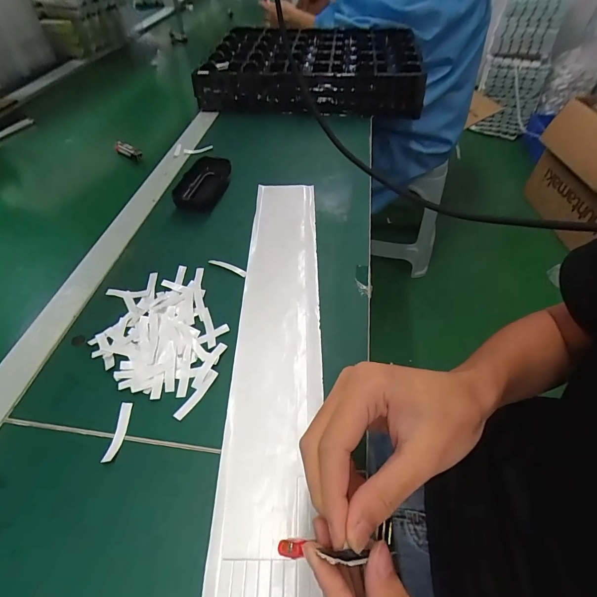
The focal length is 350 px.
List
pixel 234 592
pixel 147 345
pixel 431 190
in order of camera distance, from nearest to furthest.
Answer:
pixel 234 592
pixel 147 345
pixel 431 190

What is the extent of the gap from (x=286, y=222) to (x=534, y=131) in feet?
8.63

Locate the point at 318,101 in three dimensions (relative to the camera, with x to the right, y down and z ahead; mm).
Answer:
(37, -369, 655)

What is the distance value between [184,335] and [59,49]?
1.05 m

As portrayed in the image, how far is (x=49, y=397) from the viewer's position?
300mm

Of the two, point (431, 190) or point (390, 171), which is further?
point (431, 190)

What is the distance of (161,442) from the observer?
27.6 cm

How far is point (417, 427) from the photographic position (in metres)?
0.20

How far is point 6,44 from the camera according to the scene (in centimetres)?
80.7

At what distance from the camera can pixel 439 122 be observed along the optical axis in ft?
3.28

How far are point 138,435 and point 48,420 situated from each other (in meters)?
0.08

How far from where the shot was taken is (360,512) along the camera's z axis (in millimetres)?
175

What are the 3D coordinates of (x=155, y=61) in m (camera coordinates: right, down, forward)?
(-0.550, -0.913, 1.347)

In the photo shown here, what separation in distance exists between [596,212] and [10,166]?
2.01 metres

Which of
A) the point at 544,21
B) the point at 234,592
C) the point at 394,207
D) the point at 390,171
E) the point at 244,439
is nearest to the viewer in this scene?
the point at 234,592

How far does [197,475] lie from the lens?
27.9 centimetres

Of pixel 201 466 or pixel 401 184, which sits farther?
pixel 401 184

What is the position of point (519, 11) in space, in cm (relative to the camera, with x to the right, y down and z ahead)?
(129.9, -169.2, 206.2)

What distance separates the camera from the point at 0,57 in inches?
31.63

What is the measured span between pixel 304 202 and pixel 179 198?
6.49 inches

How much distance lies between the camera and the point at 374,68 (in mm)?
653

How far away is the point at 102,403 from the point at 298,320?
18.6cm

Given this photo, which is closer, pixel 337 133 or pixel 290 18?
pixel 337 133
